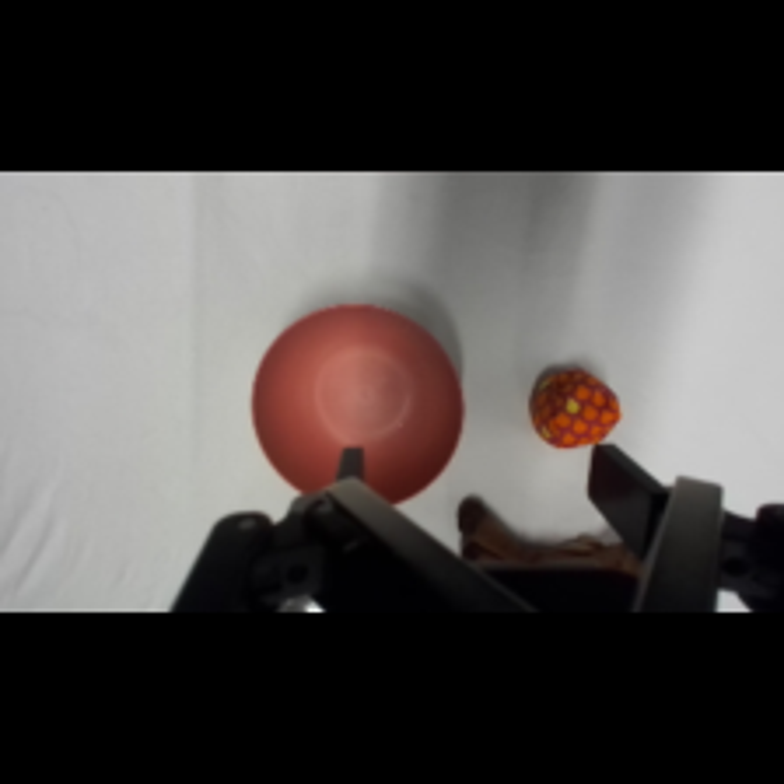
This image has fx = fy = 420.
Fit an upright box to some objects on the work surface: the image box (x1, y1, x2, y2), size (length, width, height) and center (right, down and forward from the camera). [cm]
- orange patterned ball: [532, 371, 623, 448], [6.0, 5.9, 5.8], [15.1, 1.0, 36.2] cm
- red bowl: [252, 304, 462, 504], [17.0, 16.1, 5.2], [-2.7, 0.7, 37.5] cm

